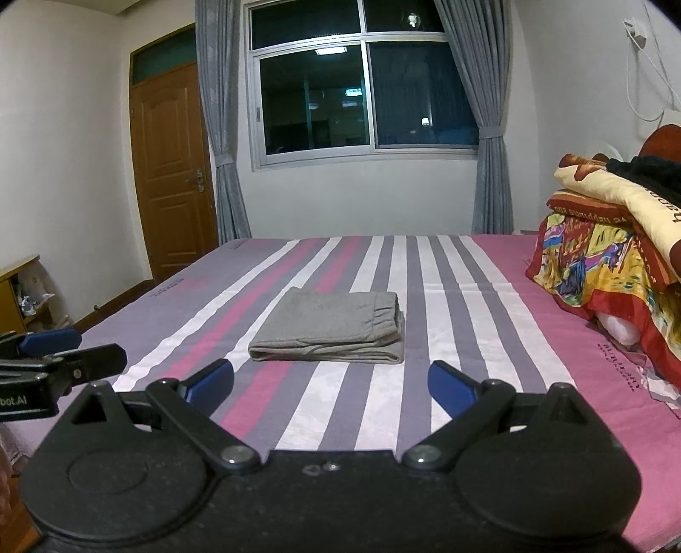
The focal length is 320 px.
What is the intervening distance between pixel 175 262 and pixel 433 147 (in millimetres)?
2230

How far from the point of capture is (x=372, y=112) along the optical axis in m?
1.91

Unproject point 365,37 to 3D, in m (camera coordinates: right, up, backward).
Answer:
(0.212, 1.749, -1.674)

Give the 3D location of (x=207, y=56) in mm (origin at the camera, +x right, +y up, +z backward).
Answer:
(-893, 1642, -1642)

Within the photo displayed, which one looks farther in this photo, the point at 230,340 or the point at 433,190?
the point at 433,190

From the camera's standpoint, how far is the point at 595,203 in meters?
0.57

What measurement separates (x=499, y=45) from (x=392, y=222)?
153.2cm

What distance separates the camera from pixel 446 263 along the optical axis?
1.01 meters

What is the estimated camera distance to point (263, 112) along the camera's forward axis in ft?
6.57

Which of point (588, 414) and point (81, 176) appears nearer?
point (588, 414)

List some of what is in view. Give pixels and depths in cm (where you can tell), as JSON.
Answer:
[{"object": "small shelf", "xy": [17, 289]}, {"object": "wooden door", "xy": [170, 170], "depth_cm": 217.2}]

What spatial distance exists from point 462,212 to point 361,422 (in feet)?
6.25

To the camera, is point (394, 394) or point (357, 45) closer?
point (394, 394)

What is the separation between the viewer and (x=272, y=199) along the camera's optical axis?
2.19 m

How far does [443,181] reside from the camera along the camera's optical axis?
194.7cm

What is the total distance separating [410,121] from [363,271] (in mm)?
1447

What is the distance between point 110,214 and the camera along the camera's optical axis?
209.3cm

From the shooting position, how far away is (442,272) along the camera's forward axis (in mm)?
937
